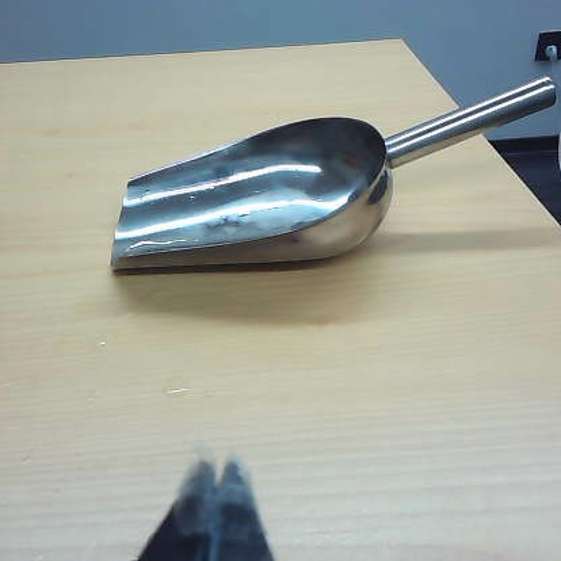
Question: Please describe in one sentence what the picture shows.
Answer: The picture shows a shiny metal scoop resting on a light wood-grained table, with the dark, blurred tips of a gripper visible at the bottom edge.

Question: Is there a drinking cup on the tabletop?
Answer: No, there is not.

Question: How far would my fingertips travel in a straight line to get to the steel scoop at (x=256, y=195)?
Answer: My estimate: 29.2 centimeters.

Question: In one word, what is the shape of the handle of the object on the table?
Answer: Cylindrical

